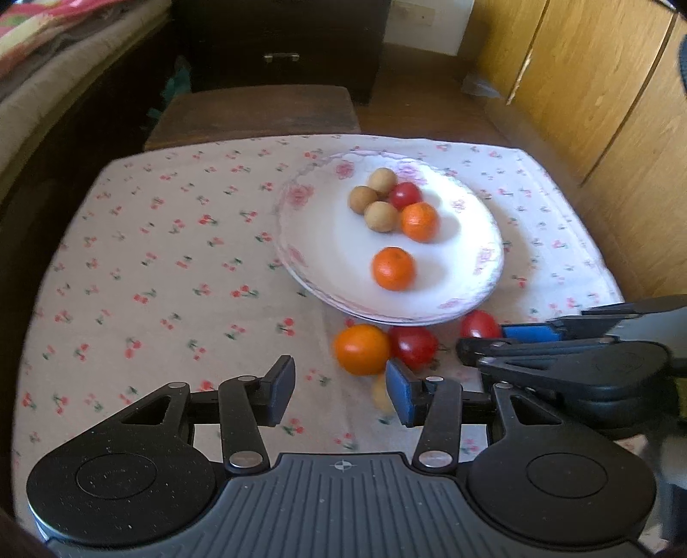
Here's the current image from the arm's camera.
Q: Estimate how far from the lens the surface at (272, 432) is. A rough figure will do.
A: about 0.18 metres
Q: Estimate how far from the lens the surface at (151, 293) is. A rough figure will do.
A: about 0.21 metres
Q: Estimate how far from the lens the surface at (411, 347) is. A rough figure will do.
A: about 0.20 metres
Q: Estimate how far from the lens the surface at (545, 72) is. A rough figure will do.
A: about 0.63 metres
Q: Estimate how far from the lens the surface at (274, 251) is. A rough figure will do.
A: about 0.25 metres
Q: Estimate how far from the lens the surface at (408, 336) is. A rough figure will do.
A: about 0.20 metres
